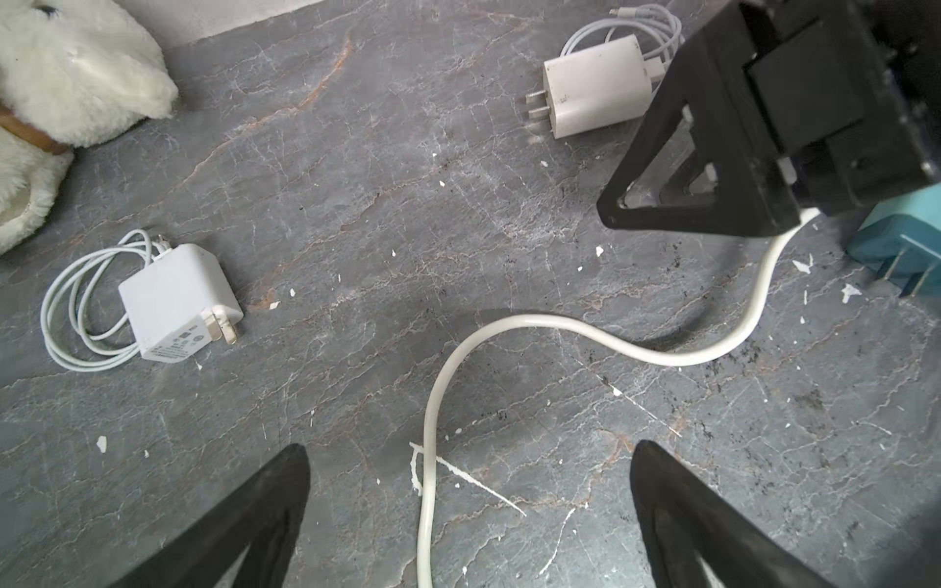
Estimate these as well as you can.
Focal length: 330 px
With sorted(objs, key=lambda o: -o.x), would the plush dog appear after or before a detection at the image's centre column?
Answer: After
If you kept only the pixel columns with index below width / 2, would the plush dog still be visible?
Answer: Yes
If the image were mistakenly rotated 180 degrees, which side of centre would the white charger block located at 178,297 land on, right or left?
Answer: Right
